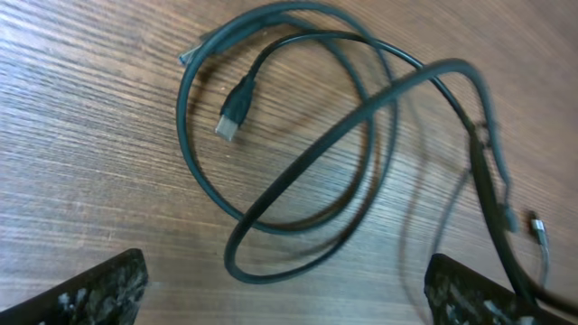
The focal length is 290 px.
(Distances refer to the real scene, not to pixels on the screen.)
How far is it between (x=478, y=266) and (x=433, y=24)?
0.192m

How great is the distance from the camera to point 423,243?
207 mm

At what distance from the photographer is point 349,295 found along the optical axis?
0.188 m

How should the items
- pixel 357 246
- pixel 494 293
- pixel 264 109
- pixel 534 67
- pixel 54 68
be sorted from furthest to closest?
1. pixel 534 67
2. pixel 357 246
3. pixel 264 109
4. pixel 54 68
5. pixel 494 293

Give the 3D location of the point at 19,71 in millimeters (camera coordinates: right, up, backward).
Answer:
(-100, 34, -107)

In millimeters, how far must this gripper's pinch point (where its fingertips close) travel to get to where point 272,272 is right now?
73

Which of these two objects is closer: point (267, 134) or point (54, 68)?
point (54, 68)

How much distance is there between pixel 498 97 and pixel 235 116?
200mm

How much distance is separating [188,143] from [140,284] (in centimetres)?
6.4

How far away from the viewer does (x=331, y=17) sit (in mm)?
152

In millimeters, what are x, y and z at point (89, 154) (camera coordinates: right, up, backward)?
(-82, 4, -120)

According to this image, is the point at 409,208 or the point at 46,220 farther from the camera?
the point at 409,208

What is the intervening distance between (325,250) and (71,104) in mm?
144

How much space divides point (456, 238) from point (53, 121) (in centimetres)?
25.5

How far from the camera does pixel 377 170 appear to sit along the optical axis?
7.08 inches

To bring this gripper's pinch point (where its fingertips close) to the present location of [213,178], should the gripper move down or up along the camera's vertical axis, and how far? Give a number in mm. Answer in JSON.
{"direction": "up", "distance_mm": 27}

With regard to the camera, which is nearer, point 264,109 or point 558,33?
point 264,109

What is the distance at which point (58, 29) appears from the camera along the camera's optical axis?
0.358ft

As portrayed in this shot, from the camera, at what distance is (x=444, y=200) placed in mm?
209

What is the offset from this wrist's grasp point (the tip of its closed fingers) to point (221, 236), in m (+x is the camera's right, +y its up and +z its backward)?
(-0.033, -0.003, -0.053)

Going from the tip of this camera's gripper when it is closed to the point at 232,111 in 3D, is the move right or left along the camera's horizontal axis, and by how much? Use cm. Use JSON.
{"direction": "left", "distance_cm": 2.4}

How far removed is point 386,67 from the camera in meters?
0.168

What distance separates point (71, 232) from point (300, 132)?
11.2 centimetres

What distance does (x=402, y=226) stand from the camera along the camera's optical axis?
197 millimetres

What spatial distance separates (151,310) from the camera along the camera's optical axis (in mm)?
140

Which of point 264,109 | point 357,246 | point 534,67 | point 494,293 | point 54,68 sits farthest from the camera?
point 534,67

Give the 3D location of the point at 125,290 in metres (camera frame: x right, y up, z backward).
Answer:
(-0.047, -0.036, -0.083)
